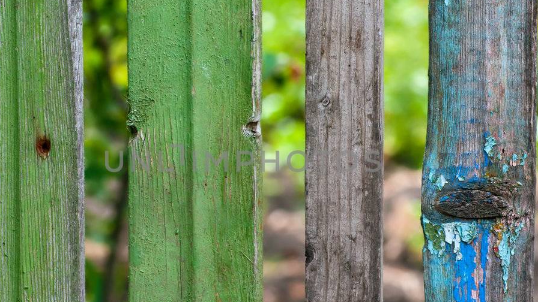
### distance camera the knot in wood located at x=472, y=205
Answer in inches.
27.0 in

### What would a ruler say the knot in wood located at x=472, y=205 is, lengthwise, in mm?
50 mm

